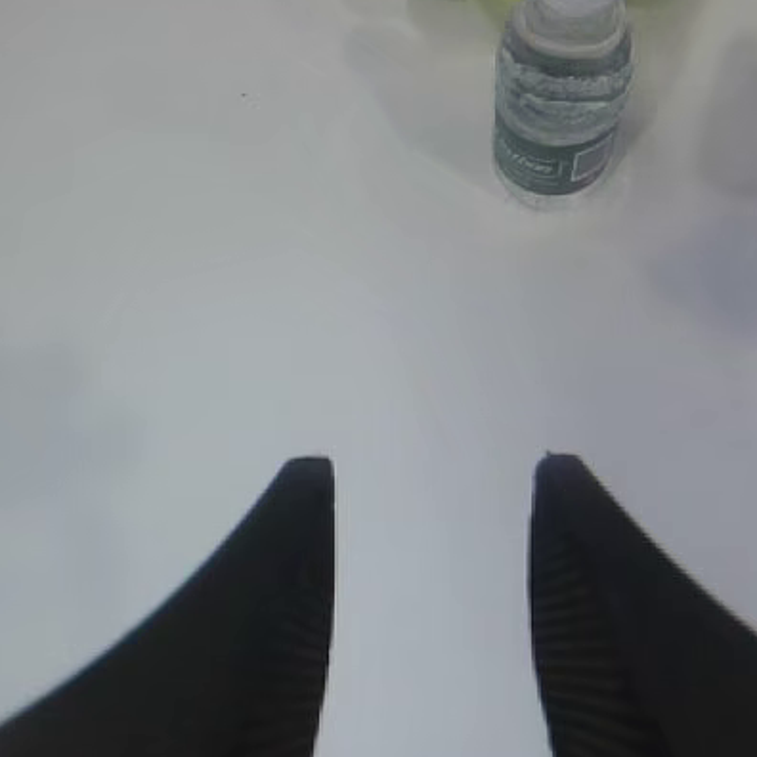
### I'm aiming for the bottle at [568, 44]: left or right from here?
right

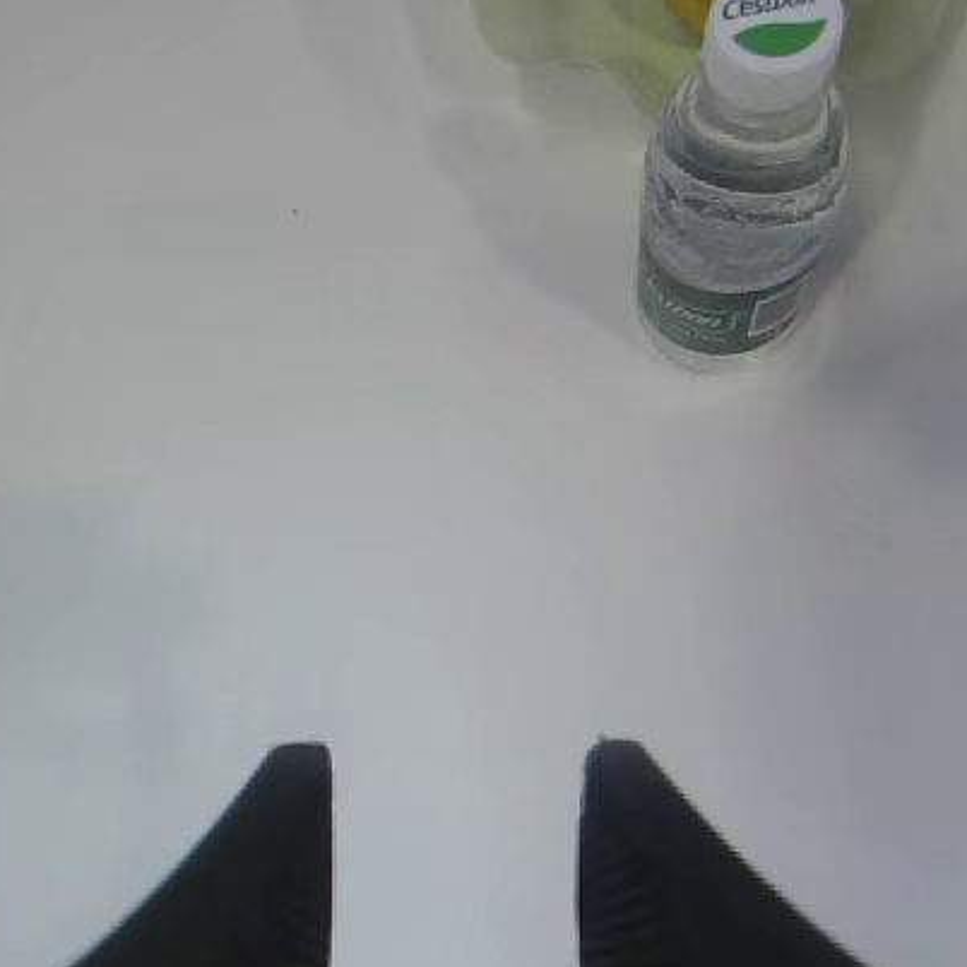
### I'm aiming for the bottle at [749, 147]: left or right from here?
right

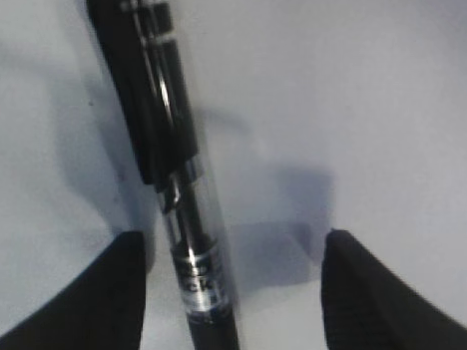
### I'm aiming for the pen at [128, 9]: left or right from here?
left

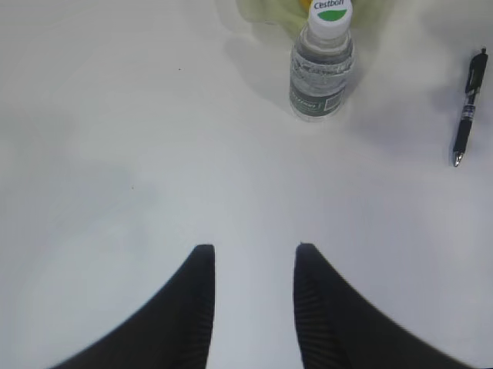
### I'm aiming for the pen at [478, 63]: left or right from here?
right

